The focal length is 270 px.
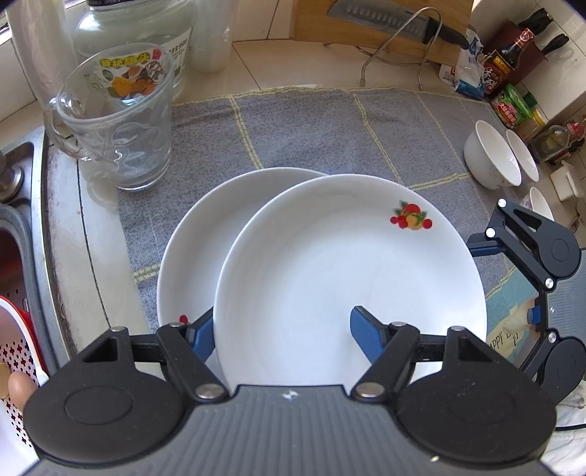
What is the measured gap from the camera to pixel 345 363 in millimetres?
149

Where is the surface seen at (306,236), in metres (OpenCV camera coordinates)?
(0.009, -0.005, 0.161)

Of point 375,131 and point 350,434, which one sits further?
point 375,131

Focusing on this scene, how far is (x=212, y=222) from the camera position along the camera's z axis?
169 mm

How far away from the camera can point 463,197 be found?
12.00 inches

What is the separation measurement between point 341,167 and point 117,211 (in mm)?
206

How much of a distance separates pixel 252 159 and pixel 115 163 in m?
0.119

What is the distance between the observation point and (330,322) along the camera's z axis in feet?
0.519

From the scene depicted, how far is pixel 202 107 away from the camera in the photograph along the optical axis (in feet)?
0.775

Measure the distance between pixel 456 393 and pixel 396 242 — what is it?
0.137 meters

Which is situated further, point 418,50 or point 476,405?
point 418,50

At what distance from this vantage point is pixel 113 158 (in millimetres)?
146

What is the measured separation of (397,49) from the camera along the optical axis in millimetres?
291

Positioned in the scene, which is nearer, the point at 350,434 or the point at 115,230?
the point at 350,434

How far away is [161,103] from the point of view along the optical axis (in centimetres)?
13.2

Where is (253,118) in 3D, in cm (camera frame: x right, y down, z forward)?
(-3.6, -12.5, 24.8)

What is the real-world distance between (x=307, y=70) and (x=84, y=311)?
358 mm

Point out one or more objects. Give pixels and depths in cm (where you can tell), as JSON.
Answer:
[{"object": "glass mug", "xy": [117, 121]}, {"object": "big glass jar", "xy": [146, 37]}, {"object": "board rack", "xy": [385, 44], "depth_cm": 27.2}, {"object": "grey cloth", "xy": [311, 128], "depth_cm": 26.2}]
